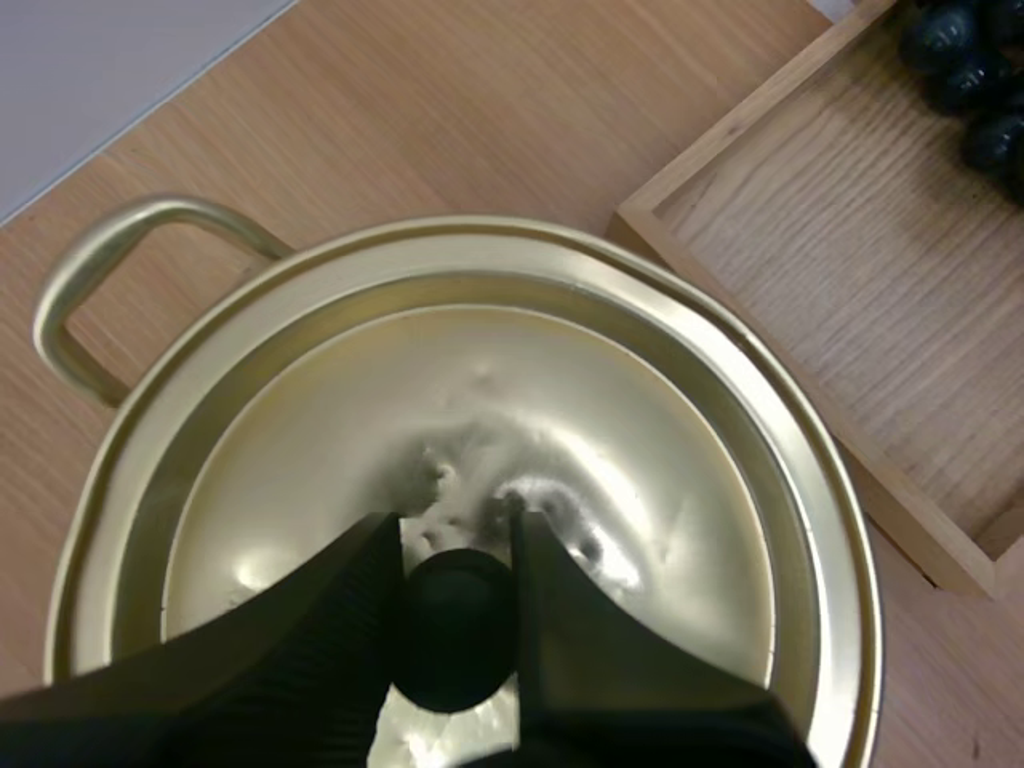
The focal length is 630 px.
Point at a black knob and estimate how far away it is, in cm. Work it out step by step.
Position in the image: (456, 632)
Edges: (455, 549), (455, 712)
Size in the image = 712 - 549 = 163 px
Actual size ≈ 2.8 cm
Distance from the camera = focal length * actual size / size in the image = 630 * 2.8 / 163 = 10.8 cm
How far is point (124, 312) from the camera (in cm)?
21.3
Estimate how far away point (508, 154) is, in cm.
22.3
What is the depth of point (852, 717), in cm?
12.4
